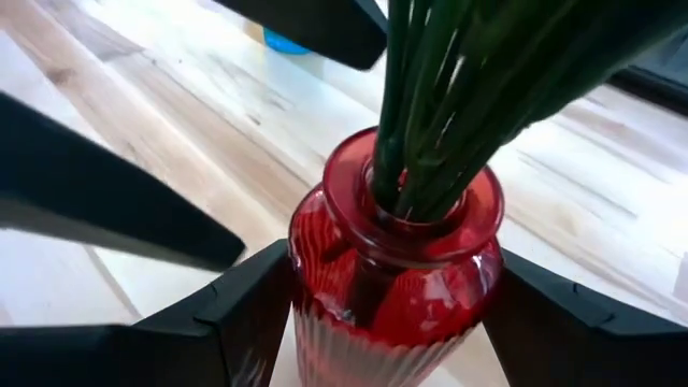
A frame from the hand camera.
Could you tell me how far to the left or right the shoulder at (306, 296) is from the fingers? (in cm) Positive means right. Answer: -2.0
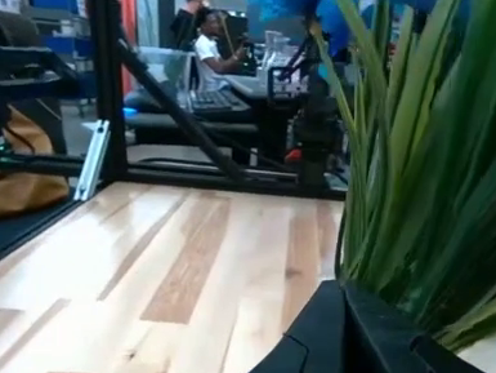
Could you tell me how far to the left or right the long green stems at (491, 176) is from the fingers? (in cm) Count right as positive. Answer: 3.4
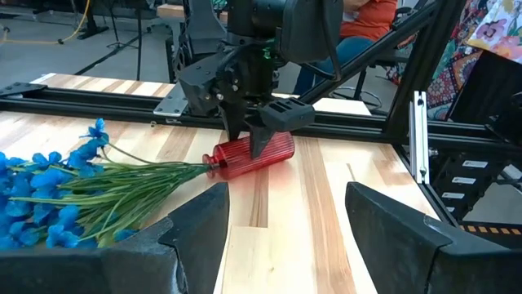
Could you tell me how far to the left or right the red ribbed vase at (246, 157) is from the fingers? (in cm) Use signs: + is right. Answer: -3.5
